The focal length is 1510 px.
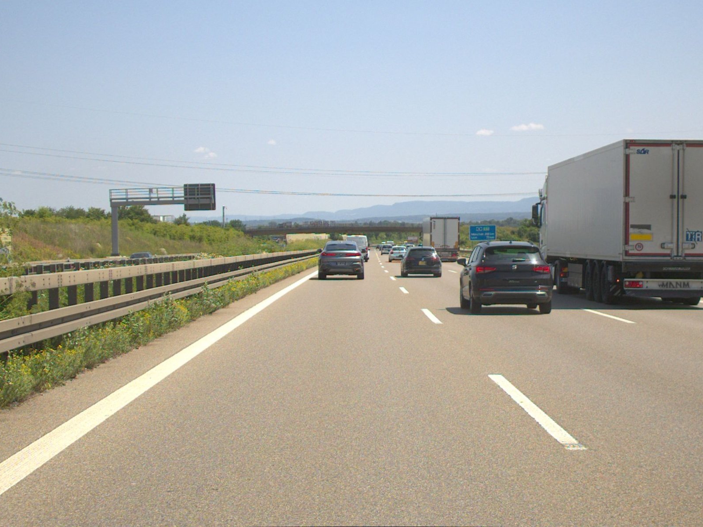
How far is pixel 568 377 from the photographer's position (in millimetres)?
17249

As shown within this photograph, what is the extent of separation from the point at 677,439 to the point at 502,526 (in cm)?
413

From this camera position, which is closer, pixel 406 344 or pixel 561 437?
pixel 561 437

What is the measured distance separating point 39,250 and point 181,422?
5058mm

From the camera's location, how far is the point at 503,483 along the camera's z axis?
9660mm

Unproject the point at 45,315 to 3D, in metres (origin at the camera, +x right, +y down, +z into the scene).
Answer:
(-3.33, 0.56, 16.43)

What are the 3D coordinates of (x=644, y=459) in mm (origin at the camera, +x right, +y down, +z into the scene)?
(2093, 1390, 10740)

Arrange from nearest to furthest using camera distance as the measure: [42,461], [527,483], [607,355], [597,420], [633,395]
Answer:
[527,483] → [42,461] → [597,420] → [633,395] → [607,355]

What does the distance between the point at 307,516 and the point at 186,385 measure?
7986 mm

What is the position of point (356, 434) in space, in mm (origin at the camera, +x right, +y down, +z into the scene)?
(45, 1375, 12192)

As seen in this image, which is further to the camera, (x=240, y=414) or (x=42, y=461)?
(x=240, y=414)

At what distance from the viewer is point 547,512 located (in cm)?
867

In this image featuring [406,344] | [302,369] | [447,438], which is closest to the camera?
[447,438]

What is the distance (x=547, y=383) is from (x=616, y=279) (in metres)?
22.8

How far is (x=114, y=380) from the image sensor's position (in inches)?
666

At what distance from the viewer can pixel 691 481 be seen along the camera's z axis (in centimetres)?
988

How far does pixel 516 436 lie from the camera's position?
12060 mm

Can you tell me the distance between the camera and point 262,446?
11412 mm

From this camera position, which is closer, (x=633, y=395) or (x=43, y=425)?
(x=43, y=425)

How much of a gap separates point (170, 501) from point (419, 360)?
34.8 feet

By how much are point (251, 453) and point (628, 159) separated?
2680 cm

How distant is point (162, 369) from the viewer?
1837 cm

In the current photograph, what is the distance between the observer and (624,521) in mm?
8331
